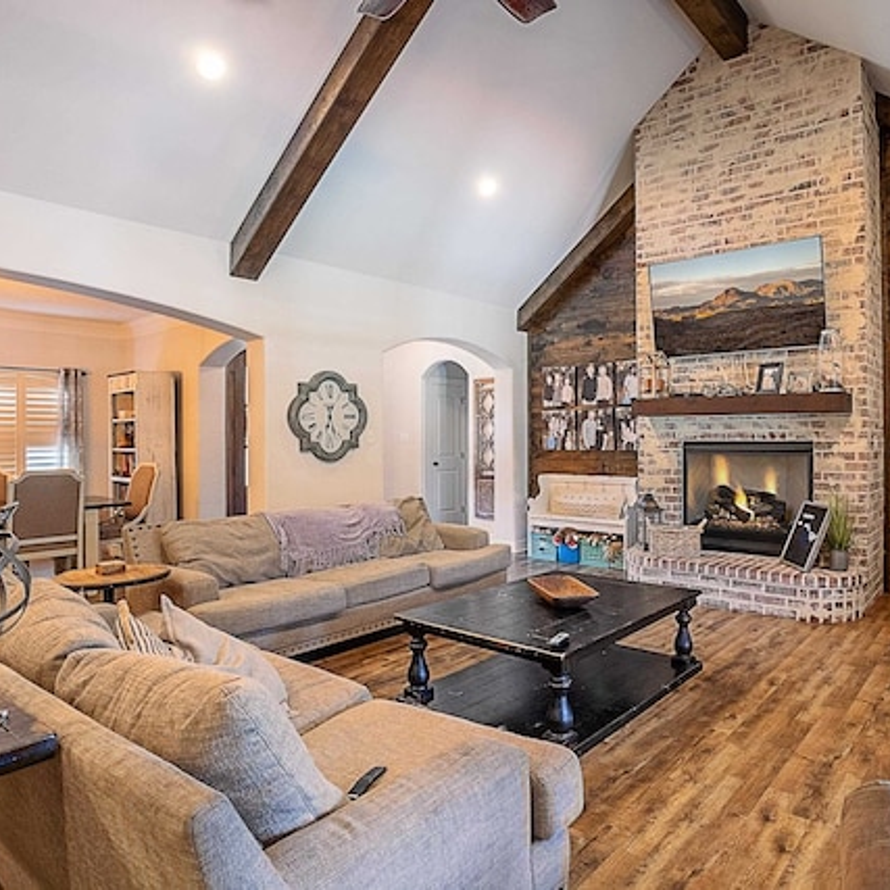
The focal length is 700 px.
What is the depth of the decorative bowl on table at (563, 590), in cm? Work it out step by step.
Edges: (532, 591), (597, 591)
Physical size ≈ 32.3 cm
Size in the image = 597 − 532 = 65 px
Distance = focal length × physical size / size in the image = 700 × 32.3 / 65 = 347.8 cm
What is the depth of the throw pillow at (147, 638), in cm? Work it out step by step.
Edges: (118, 601), (193, 661)
Physical size ≈ 28.8 cm
Size in the image = √((193 − 118)² + (661 − 601)²) = 96 px
Distance = focal length × physical size / size in the image = 700 × 28.8 / 96 = 210.0 cm
